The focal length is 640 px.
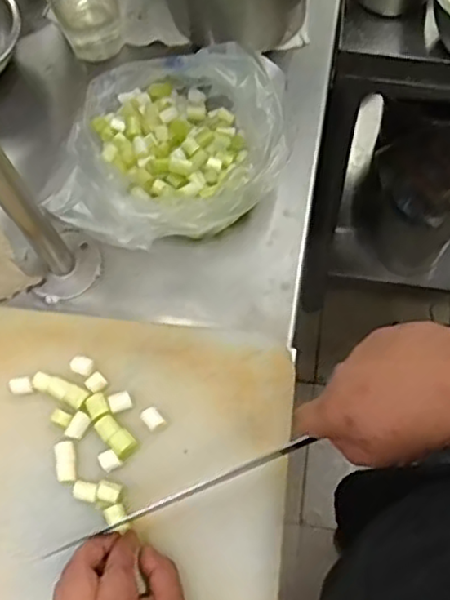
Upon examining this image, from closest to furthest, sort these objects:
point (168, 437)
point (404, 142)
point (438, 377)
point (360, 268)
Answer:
point (438, 377), point (168, 437), point (404, 142), point (360, 268)

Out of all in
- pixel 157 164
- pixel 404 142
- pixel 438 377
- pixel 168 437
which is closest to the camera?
pixel 438 377

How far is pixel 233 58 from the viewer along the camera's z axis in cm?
59.0

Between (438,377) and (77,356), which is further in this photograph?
(77,356)

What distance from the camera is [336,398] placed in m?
0.41

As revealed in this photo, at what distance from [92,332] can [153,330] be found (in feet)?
0.17

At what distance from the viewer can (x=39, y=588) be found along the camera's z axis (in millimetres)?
499

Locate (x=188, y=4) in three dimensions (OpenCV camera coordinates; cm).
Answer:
(-4.0, -32.4, 69.6)

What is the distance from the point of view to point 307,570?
125.8cm

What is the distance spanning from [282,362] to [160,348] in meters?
0.11

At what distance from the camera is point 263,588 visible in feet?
1.58

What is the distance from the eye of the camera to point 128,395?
0.54 metres

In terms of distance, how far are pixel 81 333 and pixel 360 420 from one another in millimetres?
278

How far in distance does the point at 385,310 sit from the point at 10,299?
103.5cm

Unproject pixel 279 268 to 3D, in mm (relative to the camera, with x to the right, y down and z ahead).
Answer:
(53, -30, 618)

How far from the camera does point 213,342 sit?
55.7 cm

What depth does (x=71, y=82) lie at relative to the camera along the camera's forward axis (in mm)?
737

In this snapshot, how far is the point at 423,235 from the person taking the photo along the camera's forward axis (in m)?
1.11

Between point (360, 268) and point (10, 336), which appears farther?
point (360, 268)

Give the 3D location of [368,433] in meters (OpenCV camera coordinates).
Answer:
(0.089, 0.082, 0.391)

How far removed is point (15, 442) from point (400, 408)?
0.33 meters

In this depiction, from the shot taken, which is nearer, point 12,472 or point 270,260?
point 12,472

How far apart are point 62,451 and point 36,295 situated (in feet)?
0.53
